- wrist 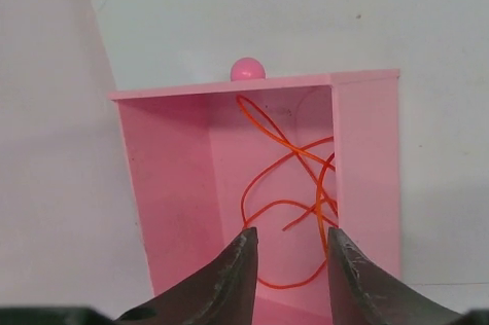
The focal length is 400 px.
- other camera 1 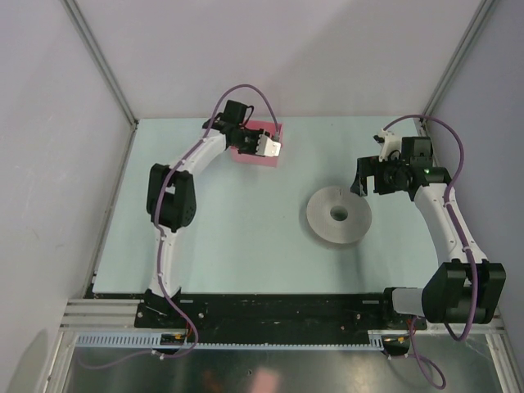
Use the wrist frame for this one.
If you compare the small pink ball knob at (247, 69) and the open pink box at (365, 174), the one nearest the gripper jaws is the open pink box.
